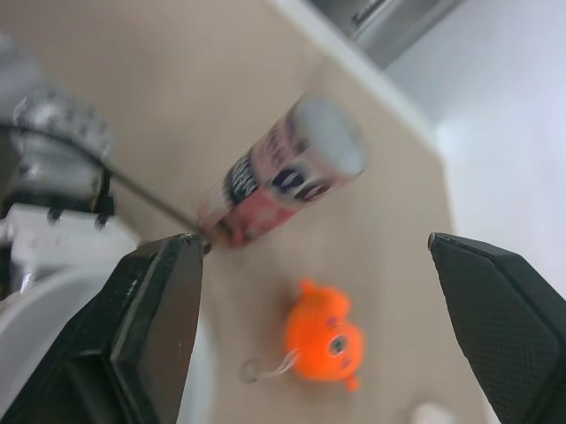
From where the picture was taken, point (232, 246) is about 0.325 m away.
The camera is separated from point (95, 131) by 0.238 m.
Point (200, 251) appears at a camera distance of 0.101 m.
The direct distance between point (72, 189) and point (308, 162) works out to 0.153 m.
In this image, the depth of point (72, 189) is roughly 0.215 m.
